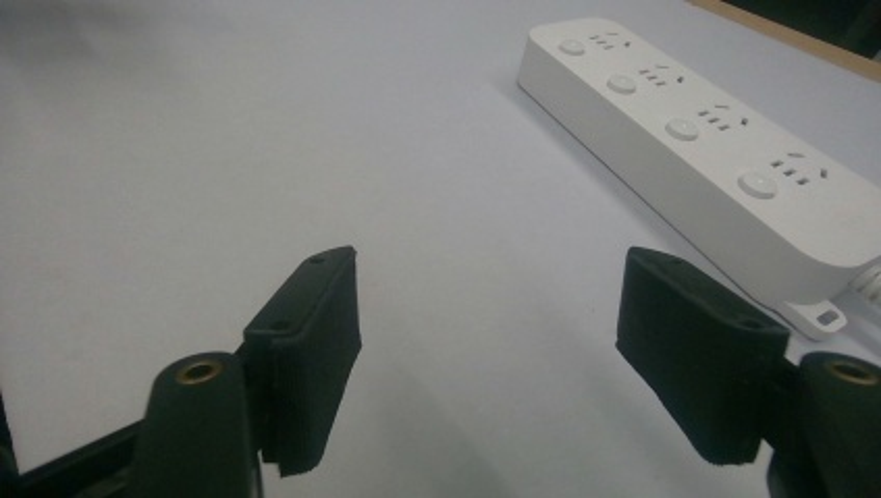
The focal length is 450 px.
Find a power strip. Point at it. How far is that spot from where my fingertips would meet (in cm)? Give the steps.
Where the fingertips would meet: at (475, 275), depth ≈ 11.2 cm
Power strip: at (705, 146), depth ≈ 20.2 cm
Ahead = object depth - fingertip depth = 20.2 - 11.2 = 9.0 cm
Right of the fingertips ≈ 11.1 cm
Down from the fingertips ≈ -5.3 cm
Total distance = √(ahead² + right² + down²) = √(9.0² + 11.1² + (-5.3)²) = 15.2 cm
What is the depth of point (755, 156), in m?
0.20
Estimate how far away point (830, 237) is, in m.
0.17
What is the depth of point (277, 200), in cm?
20.4
